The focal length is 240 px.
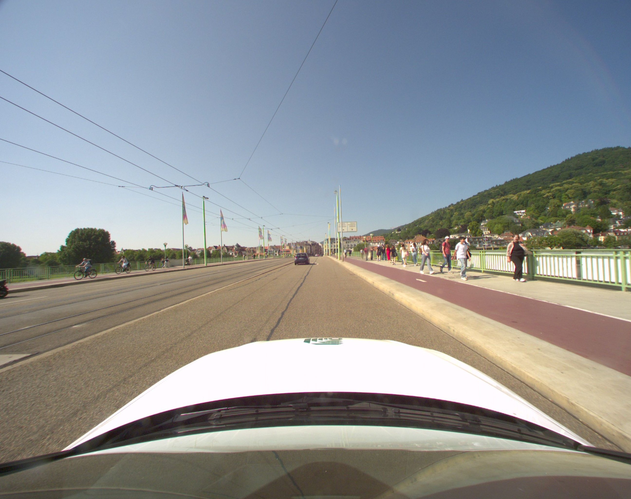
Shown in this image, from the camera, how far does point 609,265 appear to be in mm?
6222

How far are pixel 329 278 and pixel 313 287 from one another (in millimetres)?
3087

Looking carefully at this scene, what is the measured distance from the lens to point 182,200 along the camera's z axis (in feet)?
102

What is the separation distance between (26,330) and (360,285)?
9.37m

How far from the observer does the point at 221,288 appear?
10.1m

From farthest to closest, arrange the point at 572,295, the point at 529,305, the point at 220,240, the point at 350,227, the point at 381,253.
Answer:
the point at 220,240, the point at 350,227, the point at 381,253, the point at 572,295, the point at 529,305

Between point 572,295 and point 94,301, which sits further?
point 94,301

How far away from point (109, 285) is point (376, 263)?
1847 centimetres

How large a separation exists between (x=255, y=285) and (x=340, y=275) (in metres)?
5.38

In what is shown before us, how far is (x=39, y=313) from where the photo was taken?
21.1ft

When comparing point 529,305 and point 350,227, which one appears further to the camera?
point 350,227

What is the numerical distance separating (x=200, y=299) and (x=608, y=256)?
38.9ft

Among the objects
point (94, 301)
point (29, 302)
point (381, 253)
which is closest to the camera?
point (94, 301)

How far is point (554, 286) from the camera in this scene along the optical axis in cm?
671

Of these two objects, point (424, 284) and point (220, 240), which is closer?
point (424, 284)

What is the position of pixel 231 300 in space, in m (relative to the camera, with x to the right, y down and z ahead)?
(-2.79, 1.63, 7.47)

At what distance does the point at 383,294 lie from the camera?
7.90 meters

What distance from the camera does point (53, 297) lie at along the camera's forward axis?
9.85m

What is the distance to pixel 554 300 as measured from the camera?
5.23 m

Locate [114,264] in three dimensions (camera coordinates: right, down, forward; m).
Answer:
(-22.47, 1.73, 25.79)

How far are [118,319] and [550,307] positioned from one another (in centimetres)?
947

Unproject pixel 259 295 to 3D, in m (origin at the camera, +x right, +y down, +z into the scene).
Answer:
(-2.12, 1.63, 8.20)

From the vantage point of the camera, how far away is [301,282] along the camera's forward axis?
11.5m
